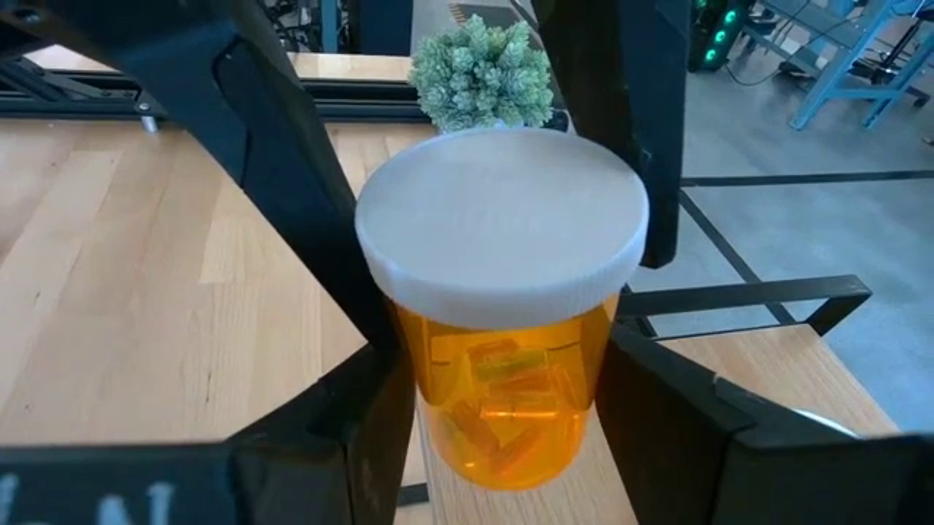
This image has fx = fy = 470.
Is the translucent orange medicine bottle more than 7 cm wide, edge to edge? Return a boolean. false
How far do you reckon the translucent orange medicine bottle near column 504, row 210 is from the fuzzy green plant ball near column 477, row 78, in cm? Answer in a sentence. The distance is about 41.4 cm.
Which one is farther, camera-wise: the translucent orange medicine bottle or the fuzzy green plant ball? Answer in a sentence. The fuzzy green plant ball is deeper.
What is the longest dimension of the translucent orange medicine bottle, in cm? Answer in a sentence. It measures roughly 7.0 cm.
